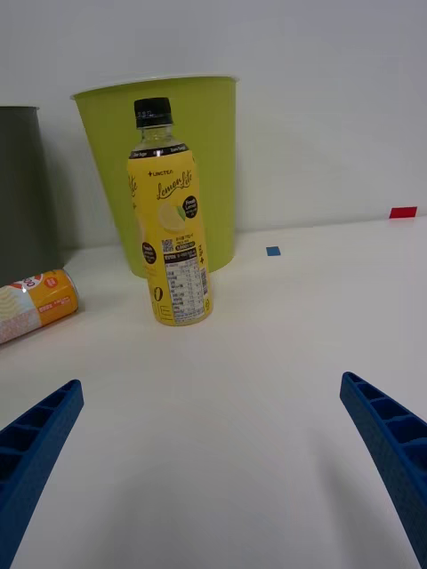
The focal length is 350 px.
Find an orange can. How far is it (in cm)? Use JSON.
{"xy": [35, 304], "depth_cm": 35.6}
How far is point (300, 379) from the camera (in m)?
0.267
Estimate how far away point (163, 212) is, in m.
0.300
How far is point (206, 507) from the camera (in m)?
0.185
